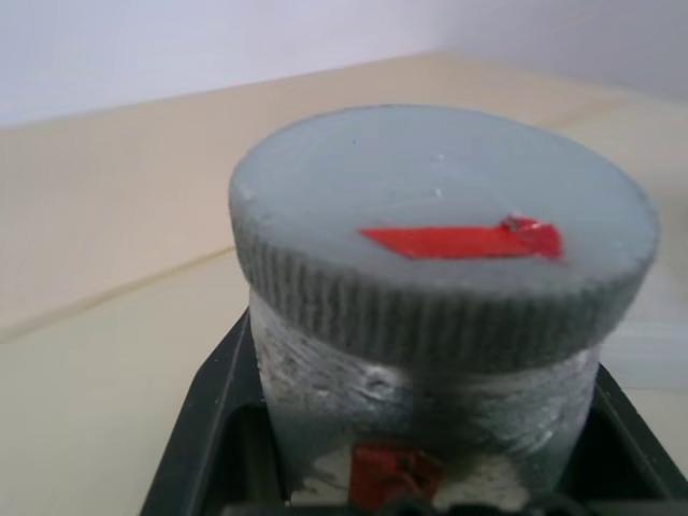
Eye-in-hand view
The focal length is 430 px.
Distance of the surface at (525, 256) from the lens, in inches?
2.3
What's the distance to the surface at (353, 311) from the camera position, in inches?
2.3
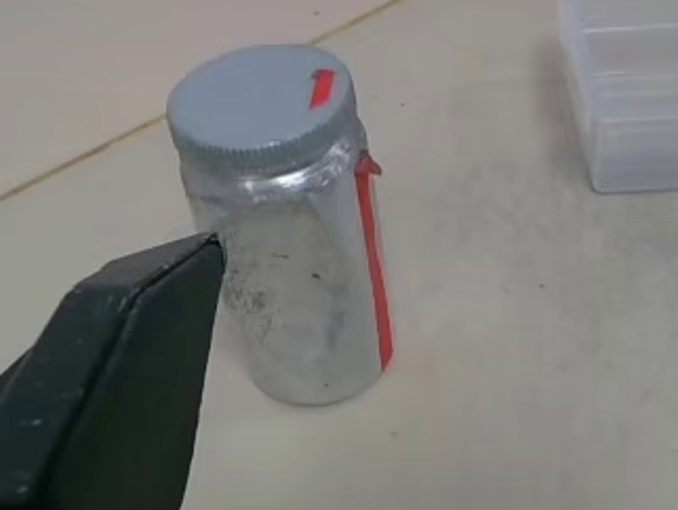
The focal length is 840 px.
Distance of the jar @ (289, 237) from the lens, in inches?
8.7
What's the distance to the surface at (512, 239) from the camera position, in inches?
12.2
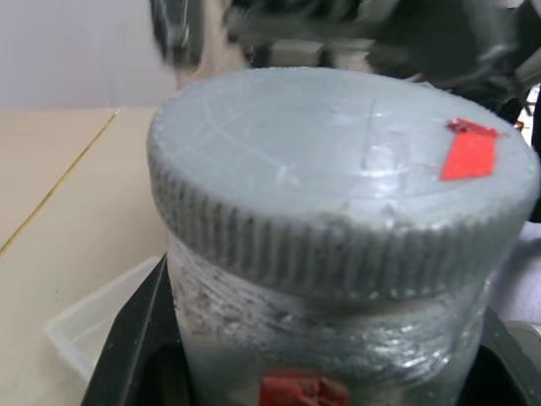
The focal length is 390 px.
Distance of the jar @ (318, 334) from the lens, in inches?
2.2
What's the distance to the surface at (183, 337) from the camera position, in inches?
2.4
